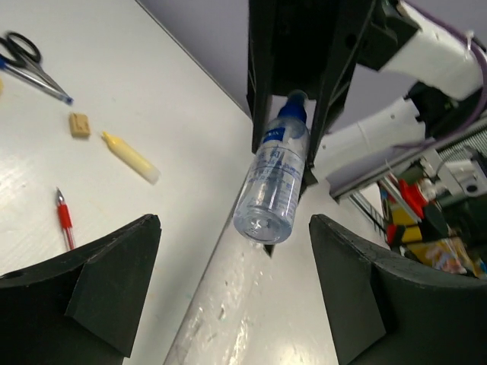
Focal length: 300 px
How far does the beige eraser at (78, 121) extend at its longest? Somewhere around 0.04 meters.
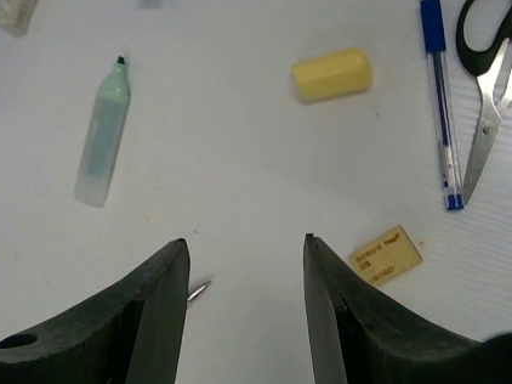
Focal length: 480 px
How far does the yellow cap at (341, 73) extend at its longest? Somewhere around 0.04 meters.
